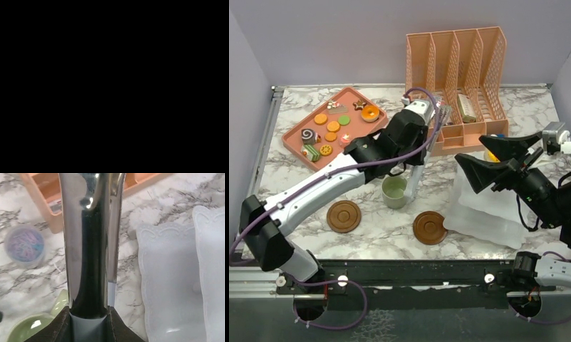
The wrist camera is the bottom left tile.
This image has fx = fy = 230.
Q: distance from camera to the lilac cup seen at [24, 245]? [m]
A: 0.328 m
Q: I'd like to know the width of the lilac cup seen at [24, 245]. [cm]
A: 6.5 cm
